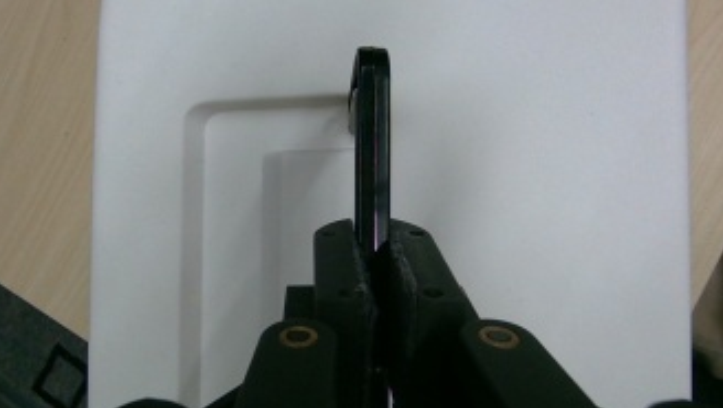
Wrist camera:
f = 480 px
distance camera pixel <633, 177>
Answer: The camera is separated from pixel <633, 177> by 18.4 cm.
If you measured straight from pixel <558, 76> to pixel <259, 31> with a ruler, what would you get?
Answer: In the real scene, pixel <558, 76> and pixel <259, 31> are separated by 11.6 cm, point to point.
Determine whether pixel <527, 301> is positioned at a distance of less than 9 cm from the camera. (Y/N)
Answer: N
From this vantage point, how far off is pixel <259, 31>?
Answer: The camera is separated from pixel <259, 31> by 18.9 cm.
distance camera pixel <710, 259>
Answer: In camera coordinates, pixel <710, 259> has a depth of 29.7 cm.
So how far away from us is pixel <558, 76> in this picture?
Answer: In this image, the depth of pixel <558, 76> is roughly 18.7 cm.
